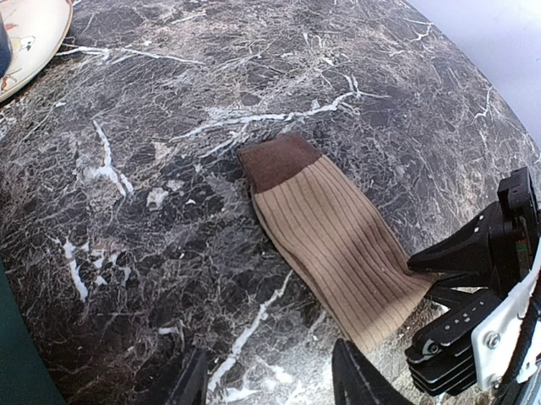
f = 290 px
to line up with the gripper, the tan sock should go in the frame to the left.
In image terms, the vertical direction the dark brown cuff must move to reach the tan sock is down.
